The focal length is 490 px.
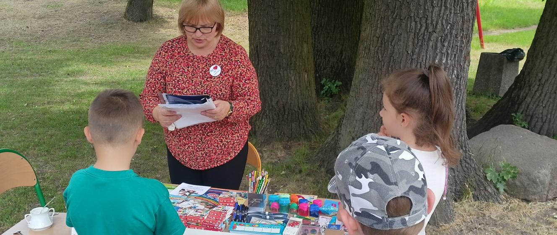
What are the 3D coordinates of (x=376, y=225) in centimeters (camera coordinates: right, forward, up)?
(28, 140, -31)

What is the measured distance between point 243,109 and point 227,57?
0.32 metres

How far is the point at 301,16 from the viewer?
5.55 meters

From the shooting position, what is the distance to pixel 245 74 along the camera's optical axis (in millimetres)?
2881

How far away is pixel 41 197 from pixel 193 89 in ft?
3.92

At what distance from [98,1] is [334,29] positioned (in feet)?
46.3

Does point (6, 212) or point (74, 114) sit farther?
point (74, 114)

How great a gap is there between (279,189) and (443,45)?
6.96 ft

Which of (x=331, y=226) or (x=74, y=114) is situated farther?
(x=74, y=114)

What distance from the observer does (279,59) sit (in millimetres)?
5551

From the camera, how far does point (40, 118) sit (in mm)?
7043

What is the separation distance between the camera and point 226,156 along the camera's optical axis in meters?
2.92

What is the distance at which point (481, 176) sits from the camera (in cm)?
442

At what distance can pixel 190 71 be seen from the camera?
9.23 feet

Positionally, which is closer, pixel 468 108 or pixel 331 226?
pixel 331 226

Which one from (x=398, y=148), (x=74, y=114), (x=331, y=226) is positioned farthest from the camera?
(x=74, y=114)

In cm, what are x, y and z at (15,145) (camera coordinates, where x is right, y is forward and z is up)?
(-323, 598, -34)

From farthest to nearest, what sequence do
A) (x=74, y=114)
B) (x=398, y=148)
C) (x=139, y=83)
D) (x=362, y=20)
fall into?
1. (x=139, y=83)
2. (x=74, y=114)
3. (x=362, y=20)
4. (x=398, y=148)

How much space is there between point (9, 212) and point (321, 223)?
10.8 ft

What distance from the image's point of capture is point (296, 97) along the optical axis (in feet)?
18.8

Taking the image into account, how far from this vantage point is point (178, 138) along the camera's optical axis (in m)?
2.90

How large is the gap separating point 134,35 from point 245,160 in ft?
41.9

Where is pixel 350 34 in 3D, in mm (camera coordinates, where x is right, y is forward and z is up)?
(1044, 7074, 1203)
